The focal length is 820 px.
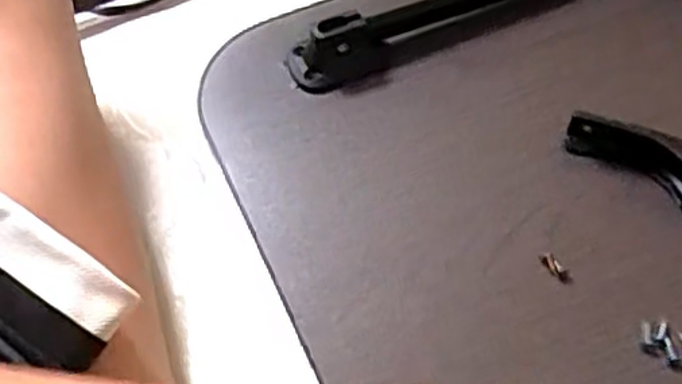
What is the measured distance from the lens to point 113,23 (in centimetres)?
53.2

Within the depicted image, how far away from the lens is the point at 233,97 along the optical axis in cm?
48.2

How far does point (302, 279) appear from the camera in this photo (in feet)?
1.384

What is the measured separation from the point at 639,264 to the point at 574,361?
0.063 m

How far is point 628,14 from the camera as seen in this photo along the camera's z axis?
0.510 metres

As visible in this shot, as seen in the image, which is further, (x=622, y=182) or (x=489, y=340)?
(x=622, y=182)

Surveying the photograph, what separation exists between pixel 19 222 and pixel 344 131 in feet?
0.621

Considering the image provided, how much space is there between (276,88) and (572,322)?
0.213 metres

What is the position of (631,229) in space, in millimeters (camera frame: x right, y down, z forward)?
(150, 20, 427)

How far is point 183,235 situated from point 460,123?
0.170m

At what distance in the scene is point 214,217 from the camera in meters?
0.480

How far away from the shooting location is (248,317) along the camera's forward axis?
18.48 inches

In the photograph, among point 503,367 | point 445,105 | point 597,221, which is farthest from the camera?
point 445,105

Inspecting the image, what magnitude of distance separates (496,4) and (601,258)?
176 mm

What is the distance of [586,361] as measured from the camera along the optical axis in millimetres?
392

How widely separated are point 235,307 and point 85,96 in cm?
14.3

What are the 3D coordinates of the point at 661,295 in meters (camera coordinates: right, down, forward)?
(0.157, 0.051, 0.405)

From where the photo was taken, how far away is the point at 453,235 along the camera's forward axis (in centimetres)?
42.9

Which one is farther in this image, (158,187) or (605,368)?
(158,187)

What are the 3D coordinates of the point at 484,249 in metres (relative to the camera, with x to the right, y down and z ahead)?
(0.074, 0.030, 0.424)

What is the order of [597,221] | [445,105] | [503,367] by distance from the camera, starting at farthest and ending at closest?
[445,105]
[597,221]
[503,367]

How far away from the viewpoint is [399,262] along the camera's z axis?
421 mm
